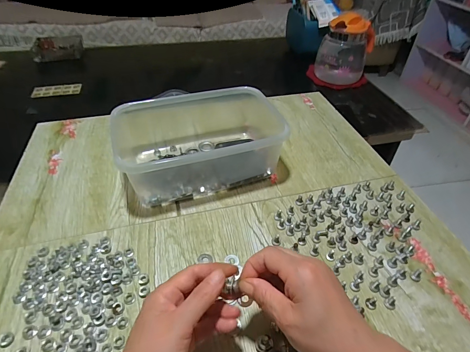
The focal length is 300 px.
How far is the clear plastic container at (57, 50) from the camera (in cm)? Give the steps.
Edges: (31, 51), (83, 46)
Real span ≈ 18.5 cm
Span in the image = √((83 - 31)² + (51 - 46)²) = 52 px
Depth = focal length · real span / span in the image = 300 · 18.5 / 52 = 106.7 cm
